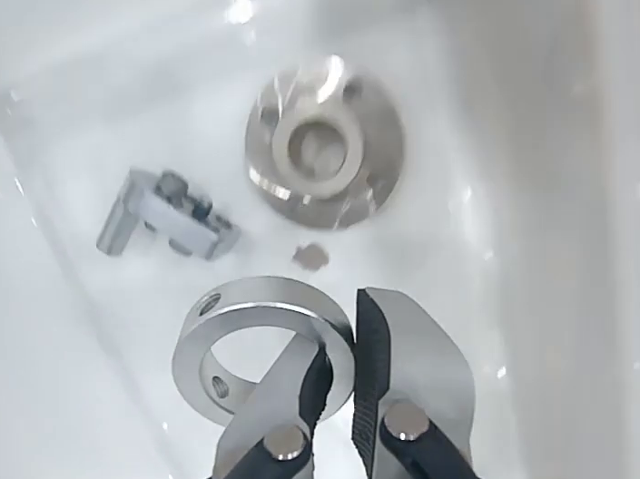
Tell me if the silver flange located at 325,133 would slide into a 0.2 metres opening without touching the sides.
Yes

